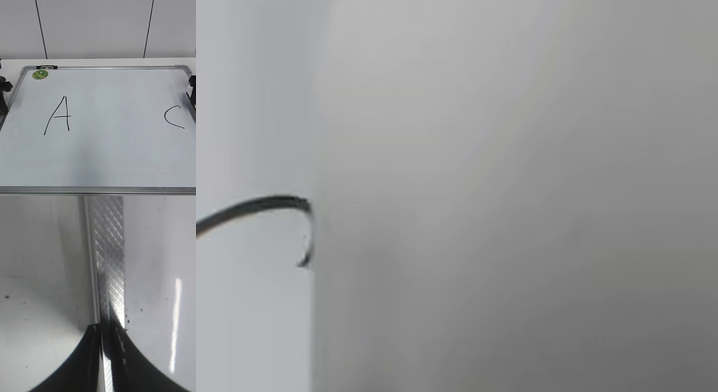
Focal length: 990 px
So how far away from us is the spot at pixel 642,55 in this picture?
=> 9.7 centimeters
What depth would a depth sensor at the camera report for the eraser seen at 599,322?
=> 9.9 centimeters
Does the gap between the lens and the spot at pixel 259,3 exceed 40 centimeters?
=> no
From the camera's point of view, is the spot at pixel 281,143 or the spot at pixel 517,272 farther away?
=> the spot at pixel 281,143
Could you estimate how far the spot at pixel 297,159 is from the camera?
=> 17.7 centimeters
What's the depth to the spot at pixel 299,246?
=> 17.9 centimeters
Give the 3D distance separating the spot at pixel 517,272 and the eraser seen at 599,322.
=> 1.0 centimeters
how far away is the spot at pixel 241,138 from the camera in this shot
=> 17.9 centimeters
